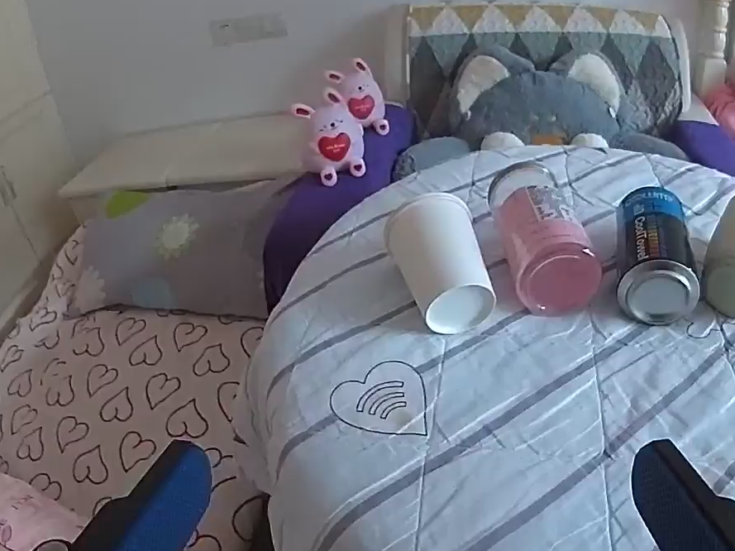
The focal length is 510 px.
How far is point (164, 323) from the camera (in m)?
1.05
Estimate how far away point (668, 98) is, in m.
1.02
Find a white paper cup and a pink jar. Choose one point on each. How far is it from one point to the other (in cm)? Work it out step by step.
White paper cup: pixel (431, 241), depth ≈ 36.3 cm
Pink jar: pixel (546, 244), depth ≈ 34.5 cm
Offset in the image plane ≈ 7.9 cm
Depth offset = 36.3 − 34.5 = 1.8 cm
Straight-line distance = √(offset in the image plane² + depth offset²) = √(7.9² + 1.8²) = 8.1 cm
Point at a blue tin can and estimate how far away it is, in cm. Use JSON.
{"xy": [656, 263], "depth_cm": 32.9}
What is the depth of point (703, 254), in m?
0.42
